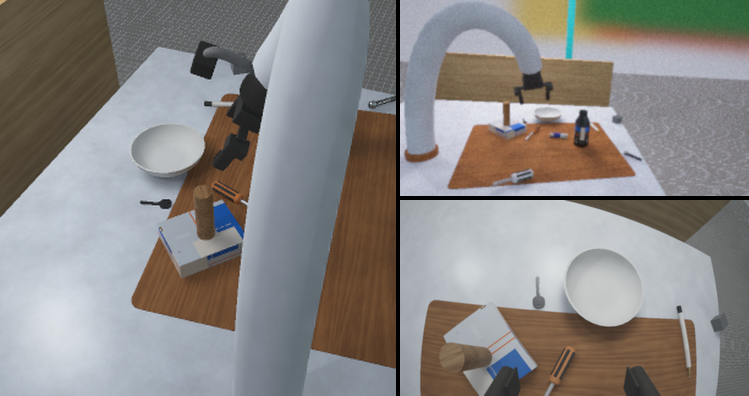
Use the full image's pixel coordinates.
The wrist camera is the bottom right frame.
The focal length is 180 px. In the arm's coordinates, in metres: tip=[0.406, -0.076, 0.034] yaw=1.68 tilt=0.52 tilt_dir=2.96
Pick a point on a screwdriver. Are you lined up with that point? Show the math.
Screwdriver: at (560, 367)
Going straight down, the gripper lands at: (558, 367)
Gap right in the picture ≈ 0.003 m
Gap up in the picture ≈ 0.000 m
Picture right, in the arm's axes = (cos(yaw), sin(yaw)) = (cos(1.68), sin(1.68)) = (-0.109, 0.994)
Picture up, in the arm's axes = (-sin(yaw), cos(yaw)) = (-0.994, -0.109)
Move = gap right · picture right + gap up · picture up = 0.003 · (-0.109, 0.994) + 0.000 · (-0.994, -0.109) = (0.000, 0.003) m
Target = tip + move = (0.406, -0.076) + (0.000, 0.003) = (0.406, -0.073) m
Length of the move = √(0.000² + 0.003²) = 0.003 m
Lined up (within 0.02 m)? 0.003 < 0.02, so yes
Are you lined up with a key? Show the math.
Key: at (538, 298)
Going straight down, the gripper lands at: (558, 367)
Gap right in the picture ≈ -0.032 m
Gap up in the picture ≈ 0.103 m
Picture right, in the arm's axes = (cos(yaw), sin(yaw)) = (cos(1.68), sin(1.68)) = (-0.109, 0.994)
Picture up, in the arm's axes = (-sin(yaw), cos(yaw)) = (-0.994, -0.109)
Move = gap right · picture right + gap up · picture up = -0.032 · (-0.109, 0.994) + 0.103 · (-0.994, -0.109) = (-0.099, -0.043) m
Target = tip + move = (0.406, -0.076) + (-0.099, -0.043) = (0.307, -0.119) m
Length of the move = √((-0.099)² + (-0.043)²) = 0.108 m
Lined up (within 0.02 m)? 0.108 ≥ 0.02, so no
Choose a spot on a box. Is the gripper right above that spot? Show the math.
Box: at (494, 339)
Going straight down, the gripper lands at: (558, 367)
Gap right in the picture ≈ -0.088 m
Gap up in the picture ≈ 0.035 m
Picture right, in the arm's axes = (cos(yaw), sin(yaw)) = (cos(1.68), sin(1.68)) = (-0.109, 0.994)
Picture up, in the arm's axes = (-sin(yaw), cos(yaw)) = (-0.994, -0.109)
Move = gap right · picture right + gap up · picture up = -0.088 · (-0.109, 0.994) + 0.035 · (-0.994, -0.109) = (-0.025, -0.091) m
Target = tip + move = (0.406, -0.076) + (-0.025, -0.091) = (0.381, -0.167) m
Length of the move = √((-0.025)² + (-0.091)²) = 0.094 m
Lined up (within 0.02 m)? 0.094 ≥ 0.02, so no
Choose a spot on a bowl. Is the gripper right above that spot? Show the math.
Bowl: at (603, 286)
Going straight down, the gripper lands at: (558, 367)
Gap right in the picture ≈ 0.074 m
Gap up in the picture ≈ 0.129 m
Picture right, in the arm's axes = (cos(yaw), sin(yaw)) = (cos(1.68), sin(1.68)) = (-0.109, 0.994)
Picture up, in the arm's axes = (-sin(yaw), cos(yaw)) = (-0.994, -0.109)
Move = gap right · picture right + gap up · picture up = 0.074 · (-0.109, 0.994) + 0.129 · (-0.994, -0.109) = (-0.136, 0.059) m
Target = tip + move = (0.406, -0.076) + (-0.136, 0.059) = (0.270, -0.017) m
Length of the move = √((-0.136)² + 0.059²) = 0.148 m
Lined up (within 0.02 m)? 0.148 ≥ 0.02, so no
